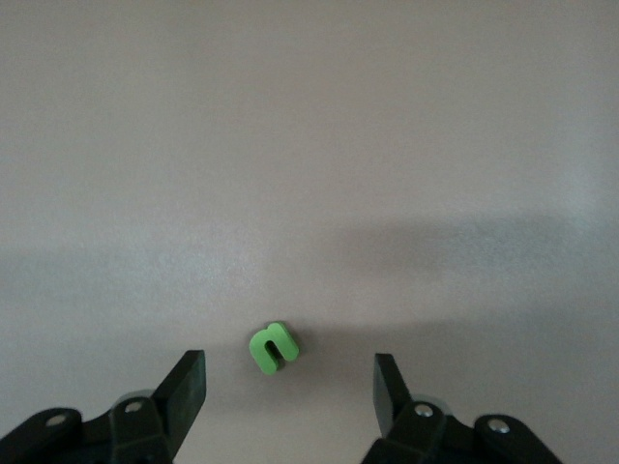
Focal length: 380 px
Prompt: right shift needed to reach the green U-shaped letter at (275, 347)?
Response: No

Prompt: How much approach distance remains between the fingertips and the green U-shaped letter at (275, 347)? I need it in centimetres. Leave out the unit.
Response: 6

